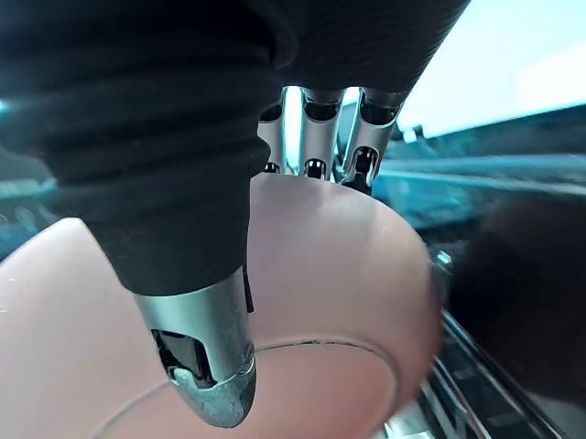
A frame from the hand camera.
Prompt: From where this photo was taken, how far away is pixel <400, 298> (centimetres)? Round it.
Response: 11 centimetres from the camera.

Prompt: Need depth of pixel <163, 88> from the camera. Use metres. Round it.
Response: Roughly 0.04 metres from the viewpoint.

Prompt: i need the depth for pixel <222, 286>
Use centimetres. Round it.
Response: About 6 centimetres.

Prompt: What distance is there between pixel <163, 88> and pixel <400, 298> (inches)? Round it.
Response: ~4 inches

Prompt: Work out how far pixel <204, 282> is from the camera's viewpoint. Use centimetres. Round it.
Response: Roughly 6 centimetres from the viewpoint.

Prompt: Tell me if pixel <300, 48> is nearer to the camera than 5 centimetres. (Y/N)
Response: N

